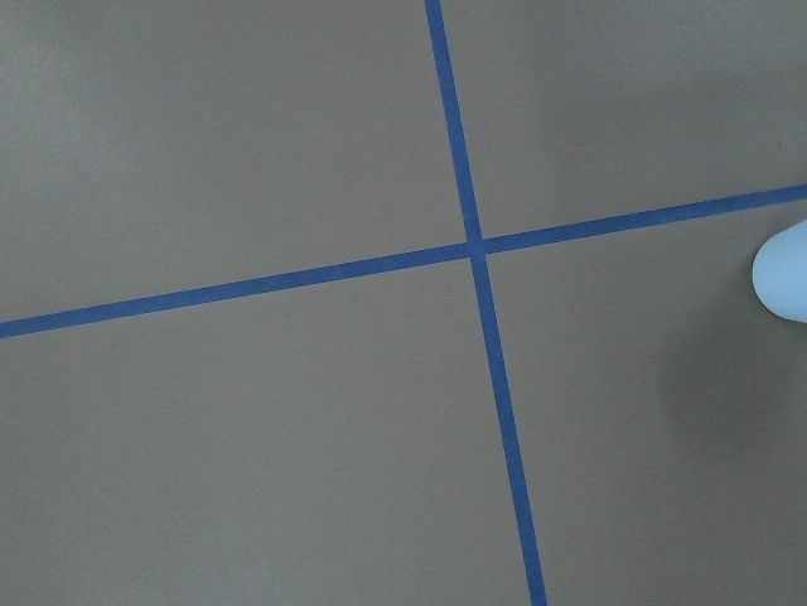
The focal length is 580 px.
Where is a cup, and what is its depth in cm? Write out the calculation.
Pixel: (784, 272)
Edge pixels: (778, 232), (778, 317)
Size in pixels = 317 - 232 = 85 px
Physical size ~ 5.1 cm
Depth = focal length * physical size / size in pixels = 580 * 5.1 / 85 = 34.8 cm
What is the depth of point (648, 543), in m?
0.376
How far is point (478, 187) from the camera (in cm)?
37.9
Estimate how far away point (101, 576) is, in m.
0.378
